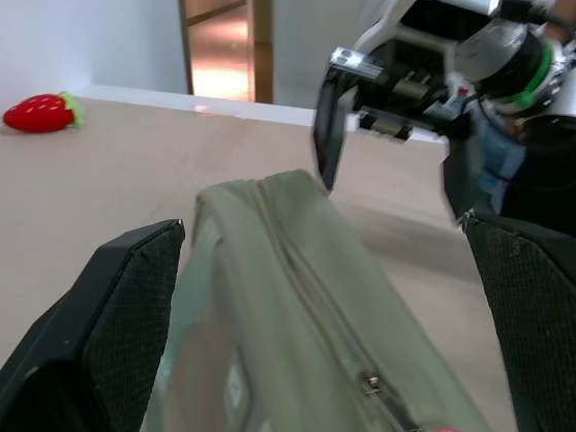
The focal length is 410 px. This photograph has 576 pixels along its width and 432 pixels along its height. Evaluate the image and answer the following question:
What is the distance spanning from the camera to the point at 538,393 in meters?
0.07

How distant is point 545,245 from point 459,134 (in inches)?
10.07

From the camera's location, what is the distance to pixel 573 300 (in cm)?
6.3

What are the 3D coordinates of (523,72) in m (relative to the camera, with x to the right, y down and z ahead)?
(0.170, -0.103, 0.287)

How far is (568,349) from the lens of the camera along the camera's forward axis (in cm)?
6.4

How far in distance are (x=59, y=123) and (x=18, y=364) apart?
72.3 cm

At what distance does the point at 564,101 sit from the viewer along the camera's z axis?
306 mm

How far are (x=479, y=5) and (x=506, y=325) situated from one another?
0.598ft

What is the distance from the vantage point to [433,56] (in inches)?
9.88

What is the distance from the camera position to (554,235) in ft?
0.25

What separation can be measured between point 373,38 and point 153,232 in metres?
0.21

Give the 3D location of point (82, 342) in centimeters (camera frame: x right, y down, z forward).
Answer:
(-2.9, 1.8, 5.8)

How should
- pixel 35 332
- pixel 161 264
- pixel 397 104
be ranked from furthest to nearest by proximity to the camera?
1. pixel 397 104
2. pixel 161 264
3. pixel 35 332

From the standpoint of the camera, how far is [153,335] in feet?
0.26

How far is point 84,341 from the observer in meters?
0.06

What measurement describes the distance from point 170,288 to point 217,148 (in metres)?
0.56

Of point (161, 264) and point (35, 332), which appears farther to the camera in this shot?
point (161, 264)

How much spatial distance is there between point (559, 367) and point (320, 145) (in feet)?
0.67

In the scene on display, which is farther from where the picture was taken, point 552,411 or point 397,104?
point 397,104

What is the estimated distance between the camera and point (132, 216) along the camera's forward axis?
474 millimetres

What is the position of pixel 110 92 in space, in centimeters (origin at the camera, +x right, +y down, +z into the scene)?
(-36.6, -25.6, 83.2)

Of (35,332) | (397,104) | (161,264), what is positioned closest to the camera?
(35,332)
